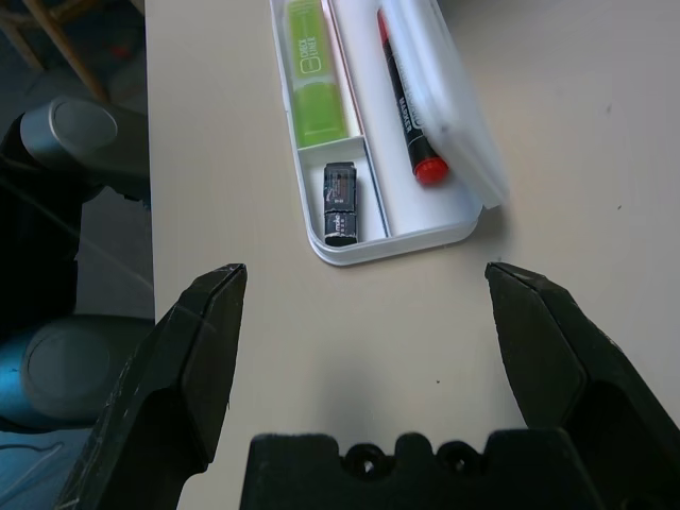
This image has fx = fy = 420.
- foreground pick, the spot at 375,104 vs the spot at 369,324: spot at 369,324
- camera range to the spot at 309,101 (mm): 233
- the spot at 409,345 camera distance (mm): 192
- depth offset the spot at 578,112 relative to the spot at 455,430 (mm): 49
- the spot at 132,486 distance from lens (mm): 67
- Euclidean the spot at 409,345–the spot at 578,112 (mm): 158
